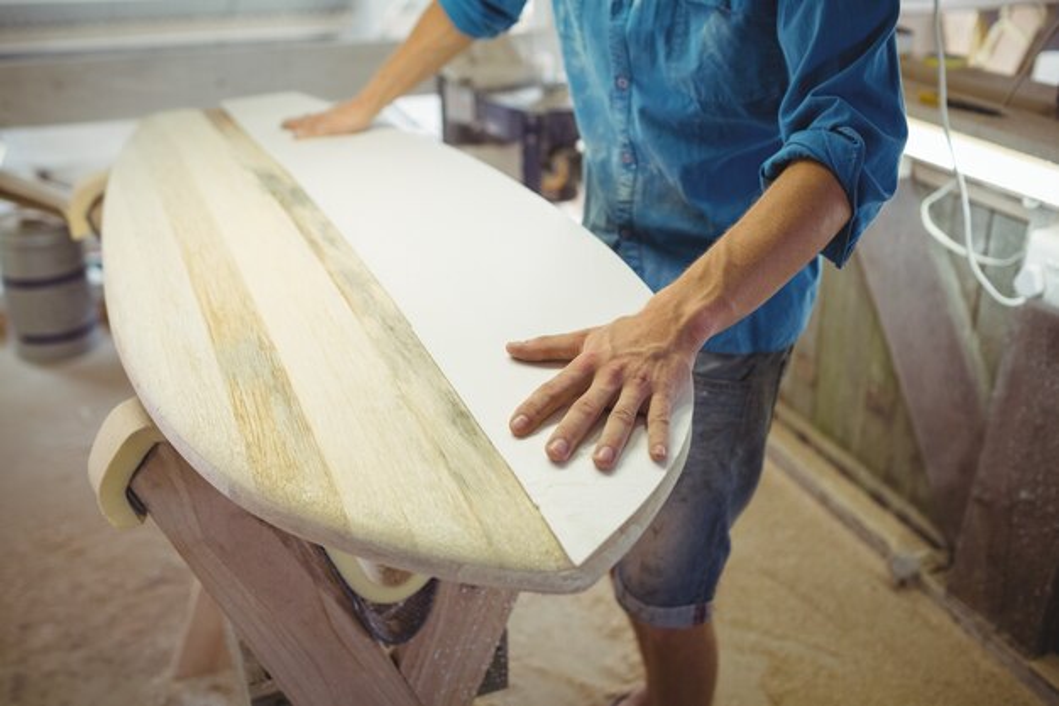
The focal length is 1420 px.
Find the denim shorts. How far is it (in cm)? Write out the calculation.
Position in the image: (704, 495)
Endpoints: (653, 623), (758, 356)
Span in the image = √((758 − 653)² + (623 − 356)²) = 287 px
Actual span ≈ 45.0 cm
Depth = focal length × actual span / span in the image = 1420 × 45.0 / 287 = 222.6 cm
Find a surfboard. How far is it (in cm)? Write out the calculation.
Position in the image: (367, 342)
Endpoints: (119, 159), (631, 540)
Span in the image = √((631 − 119)² + (540 − 159)²) = 638 px
Actual span ≈ 88.8 cm
Depth = focal length × actual span / span in the image = 1420 × 88.8 / 638 = 197.6 cm
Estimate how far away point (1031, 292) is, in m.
2.612
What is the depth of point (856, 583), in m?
3.104
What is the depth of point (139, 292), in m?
2.098
